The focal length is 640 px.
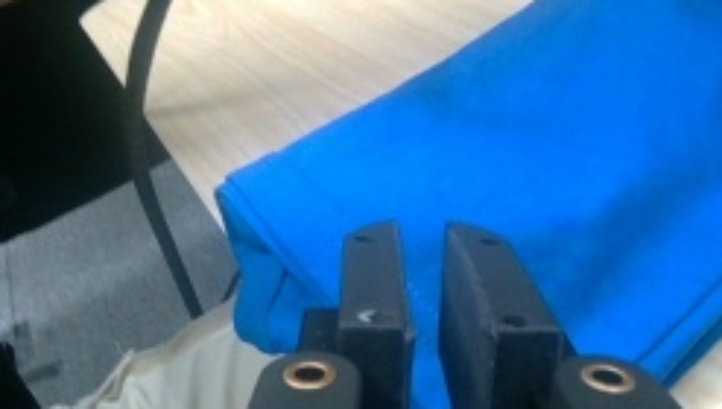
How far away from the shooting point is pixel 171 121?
34.5cm

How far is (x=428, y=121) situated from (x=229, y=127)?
0.13 metres

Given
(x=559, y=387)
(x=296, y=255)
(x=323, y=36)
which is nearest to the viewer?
(x=559, y=387)

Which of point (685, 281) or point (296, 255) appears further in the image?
point (296, 255)

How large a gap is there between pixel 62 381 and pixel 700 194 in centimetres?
137.1

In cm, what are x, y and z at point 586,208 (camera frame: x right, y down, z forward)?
(6.1, 0.1, 17.4)

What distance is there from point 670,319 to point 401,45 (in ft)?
0.68

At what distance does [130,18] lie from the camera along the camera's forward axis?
0.49 m

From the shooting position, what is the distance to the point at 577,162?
0.617 feet

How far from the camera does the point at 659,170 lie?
0.580ft

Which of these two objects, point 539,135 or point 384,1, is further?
point 384,1

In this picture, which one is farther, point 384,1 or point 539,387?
point 384,1

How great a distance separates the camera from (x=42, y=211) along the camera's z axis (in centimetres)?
131.3

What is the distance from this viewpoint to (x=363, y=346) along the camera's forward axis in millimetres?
77

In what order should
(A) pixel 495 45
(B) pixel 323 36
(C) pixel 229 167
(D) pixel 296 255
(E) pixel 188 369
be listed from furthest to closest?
1. (E) pixel 188 369
2. (B) pixel 323 36
3. (C) pixel 229 167
4. (A) pixel 495 45
5. (D) pixel 296 255

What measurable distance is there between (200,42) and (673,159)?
317mm

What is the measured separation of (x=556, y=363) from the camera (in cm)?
7.3

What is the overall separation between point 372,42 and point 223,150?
95mm

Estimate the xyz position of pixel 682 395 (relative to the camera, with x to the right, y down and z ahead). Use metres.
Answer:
(0.072, 0.043, 0.141)

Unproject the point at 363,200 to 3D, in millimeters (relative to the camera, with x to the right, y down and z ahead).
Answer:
(1, -1, 195)

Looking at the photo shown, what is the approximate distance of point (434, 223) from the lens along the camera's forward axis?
0.609 ft

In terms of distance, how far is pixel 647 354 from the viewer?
0.454ft
